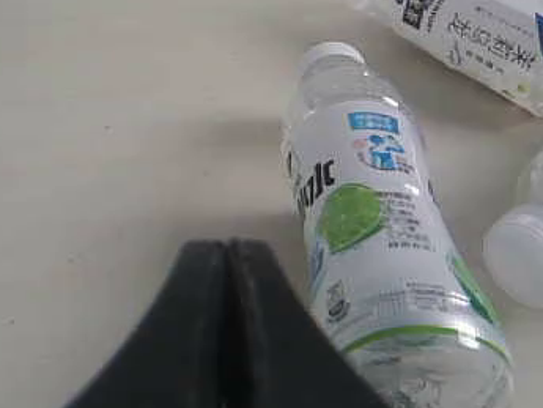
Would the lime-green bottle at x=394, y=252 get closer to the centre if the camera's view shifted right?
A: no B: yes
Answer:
B
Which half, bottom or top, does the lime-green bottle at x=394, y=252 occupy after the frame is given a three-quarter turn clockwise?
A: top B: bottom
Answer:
A
